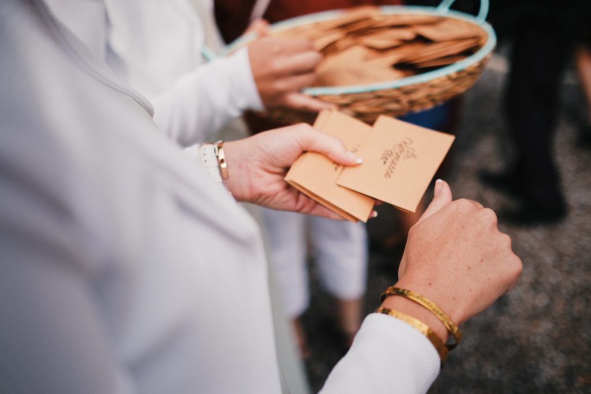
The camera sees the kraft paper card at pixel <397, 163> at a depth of 44 cm.
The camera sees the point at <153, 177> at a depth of 28 cm.
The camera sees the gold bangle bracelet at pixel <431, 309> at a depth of 36 cm.
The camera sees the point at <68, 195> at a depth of 25 cm.
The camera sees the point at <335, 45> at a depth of 58 cm.
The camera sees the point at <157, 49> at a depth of 59 cm.
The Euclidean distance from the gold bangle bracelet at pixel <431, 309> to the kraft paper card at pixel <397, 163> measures 14 cm.
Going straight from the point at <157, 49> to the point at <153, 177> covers 37 cm.
